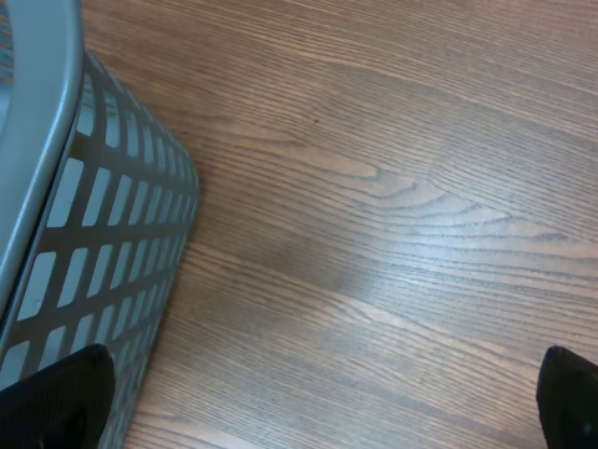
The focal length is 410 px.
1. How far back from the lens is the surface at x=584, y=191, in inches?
Around 14.3 in.
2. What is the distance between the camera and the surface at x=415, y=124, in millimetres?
380 mm.
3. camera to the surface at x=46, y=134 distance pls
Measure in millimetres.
135 mm from the camera.
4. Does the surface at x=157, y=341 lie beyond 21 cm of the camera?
Yep.
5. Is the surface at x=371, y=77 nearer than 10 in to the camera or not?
Nope.
